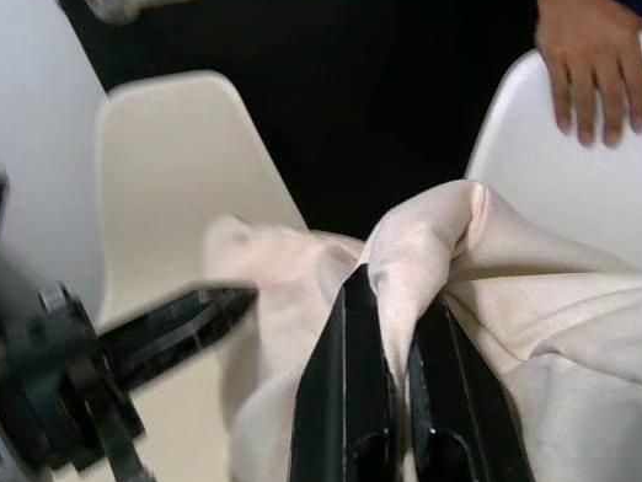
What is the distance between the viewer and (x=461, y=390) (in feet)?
0.232

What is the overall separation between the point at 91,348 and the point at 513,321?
0.466 ft

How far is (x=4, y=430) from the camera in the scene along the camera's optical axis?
16.6cm

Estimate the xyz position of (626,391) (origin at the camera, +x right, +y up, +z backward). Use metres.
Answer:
(0.047, -0.023, -0.076)

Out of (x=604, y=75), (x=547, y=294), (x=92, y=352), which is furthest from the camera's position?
(x=604, y=75)

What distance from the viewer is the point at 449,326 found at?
0.078 metres

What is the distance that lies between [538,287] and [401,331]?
0.040 metres

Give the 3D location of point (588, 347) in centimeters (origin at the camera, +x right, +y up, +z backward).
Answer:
(4.6, -1.8, -8.5)

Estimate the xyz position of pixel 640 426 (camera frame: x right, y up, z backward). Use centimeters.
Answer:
(4.6, -2.6, -7.1)

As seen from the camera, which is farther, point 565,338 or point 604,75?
point 604,75

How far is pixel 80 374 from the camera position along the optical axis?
17.4 centimetres

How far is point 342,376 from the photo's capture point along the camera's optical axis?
0.072 meters

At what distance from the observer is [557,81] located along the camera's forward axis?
1.470ft

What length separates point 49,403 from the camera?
0.170 metres

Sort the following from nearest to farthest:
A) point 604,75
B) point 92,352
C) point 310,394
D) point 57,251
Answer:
point 310,394 → point 92,352 → point 604,75 → point 57,251

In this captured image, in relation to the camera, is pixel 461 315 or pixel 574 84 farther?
pixel 574 84

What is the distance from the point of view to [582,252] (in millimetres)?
112

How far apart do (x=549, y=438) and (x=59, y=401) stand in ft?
0.517

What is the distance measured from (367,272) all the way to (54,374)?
0.433 feet

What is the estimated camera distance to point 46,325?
17.8 cm

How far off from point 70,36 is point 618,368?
76.6 cm

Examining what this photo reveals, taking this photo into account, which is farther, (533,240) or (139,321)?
(139,321)
